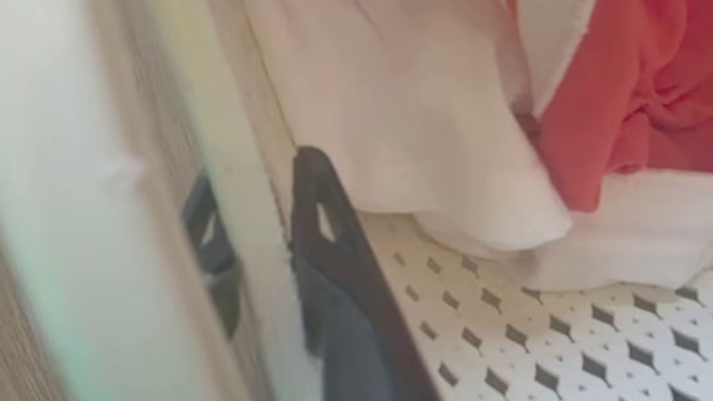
Input: What's the range from the camera to the spot at pixel <678, 345>?
Output: 16.9 centimetres
Input: dist the spot at pixel <678, 345> to the spot at pixel <577, 314>?
Output: 2.4 centimetres
Input: Can you tell how far the spot at pixel <452, 182> is from the camera?
Output: 14.6 centimetres
Input: How much distance separates the camera from the spot at pixel <622, 281>?
Output: 17.8 centimetres
